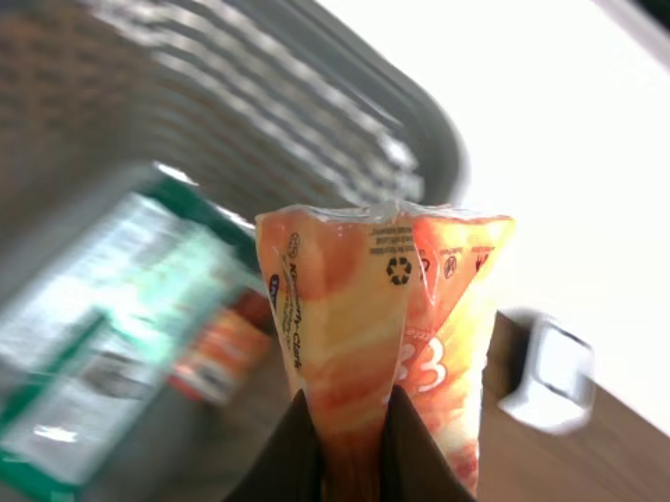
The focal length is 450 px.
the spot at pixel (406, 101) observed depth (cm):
35.9
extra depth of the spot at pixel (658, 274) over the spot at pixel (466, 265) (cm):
44.5
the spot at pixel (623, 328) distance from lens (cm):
61.7
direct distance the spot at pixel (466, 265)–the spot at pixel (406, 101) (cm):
29.2
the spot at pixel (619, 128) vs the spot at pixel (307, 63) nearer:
spot at pixel (307, 63)
